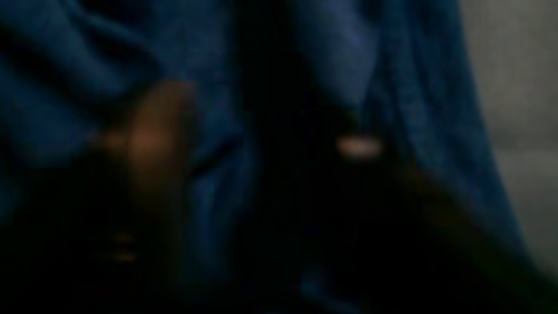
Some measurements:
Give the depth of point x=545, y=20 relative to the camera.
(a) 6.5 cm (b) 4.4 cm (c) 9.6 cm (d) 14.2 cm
(d) 14.2 cm
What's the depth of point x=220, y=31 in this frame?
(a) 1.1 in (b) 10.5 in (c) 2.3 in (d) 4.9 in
(d) 4.9 in
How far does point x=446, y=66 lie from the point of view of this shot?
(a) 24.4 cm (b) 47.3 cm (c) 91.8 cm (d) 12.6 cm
(d) 12.6 cm
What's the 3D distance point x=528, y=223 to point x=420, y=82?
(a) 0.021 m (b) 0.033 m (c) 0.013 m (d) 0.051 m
(d) 0.051 m
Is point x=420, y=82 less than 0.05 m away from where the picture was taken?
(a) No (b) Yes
(a) No
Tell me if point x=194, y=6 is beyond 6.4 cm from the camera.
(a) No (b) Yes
(b) Yes
